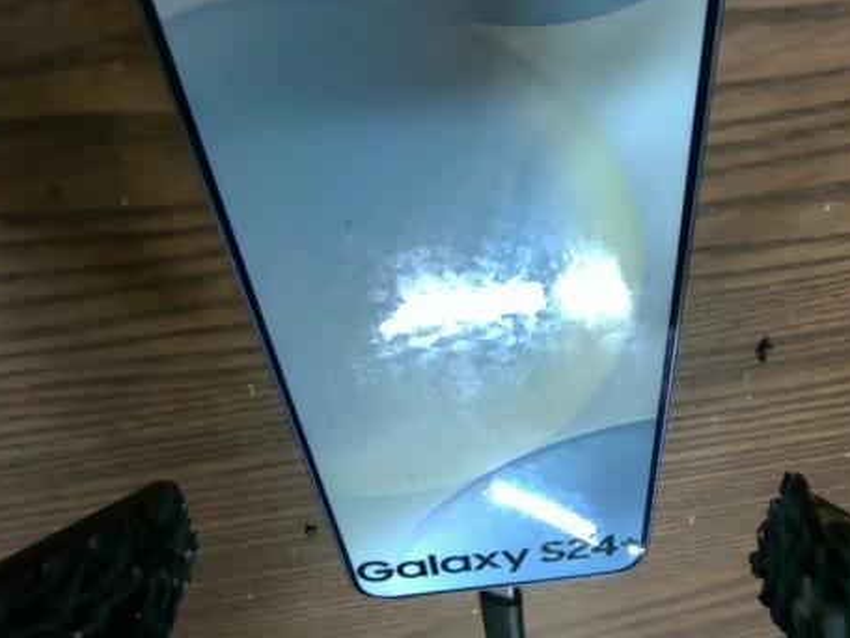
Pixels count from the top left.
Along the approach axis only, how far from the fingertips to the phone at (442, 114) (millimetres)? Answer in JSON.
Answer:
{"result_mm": 18}
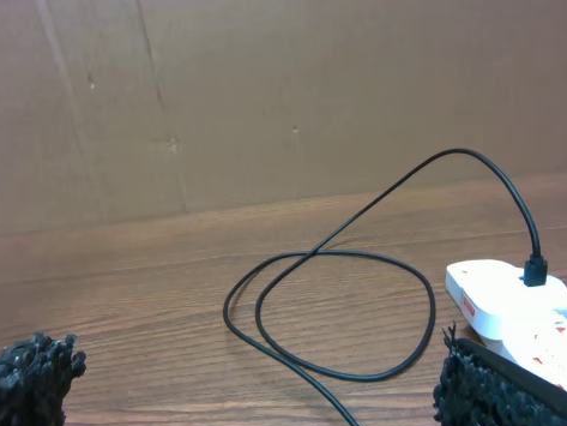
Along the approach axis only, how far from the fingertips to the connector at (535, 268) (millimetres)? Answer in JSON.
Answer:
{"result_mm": 171}
